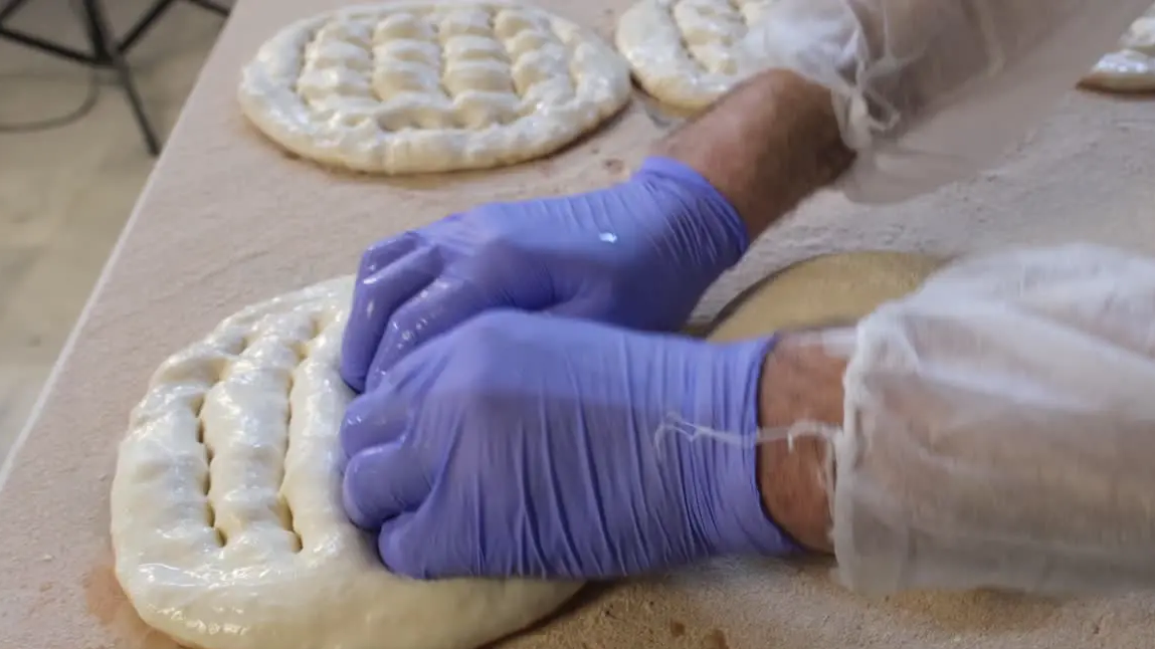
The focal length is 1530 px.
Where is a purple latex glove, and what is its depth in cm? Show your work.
Position in the image: (558, 453)
Endpoints: (349, 457), (755, 449)
Span in pixels = sqrt((755 - 349)**2 + (457 - 449)**2) = 406 px
Actual span ~ 14.0 cm
Depth = focal length * actual span / span in pixels = 1530 * 14.0 / 406 = 52.8 cm
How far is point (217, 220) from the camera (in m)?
0.746
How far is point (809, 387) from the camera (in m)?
0.498
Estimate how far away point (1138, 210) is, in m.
0.741
